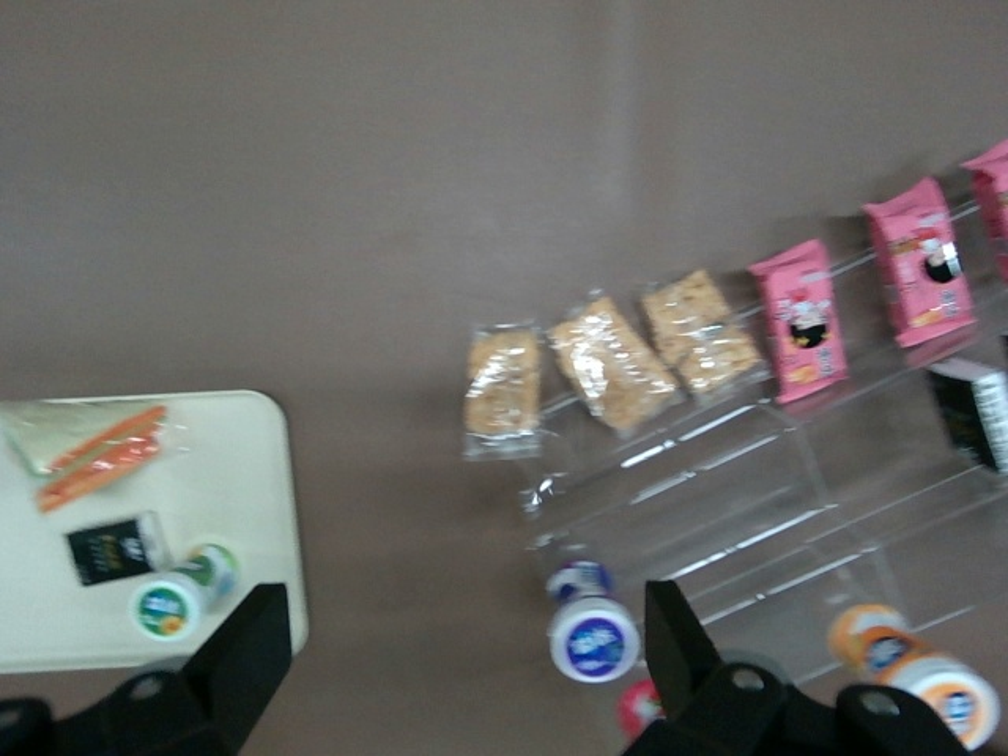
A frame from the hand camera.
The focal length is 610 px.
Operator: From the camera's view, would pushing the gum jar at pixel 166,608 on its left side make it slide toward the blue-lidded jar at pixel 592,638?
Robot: Yes
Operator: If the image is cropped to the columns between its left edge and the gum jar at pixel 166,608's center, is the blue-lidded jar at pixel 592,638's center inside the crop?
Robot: No
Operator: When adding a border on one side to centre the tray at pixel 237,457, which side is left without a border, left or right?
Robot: Right
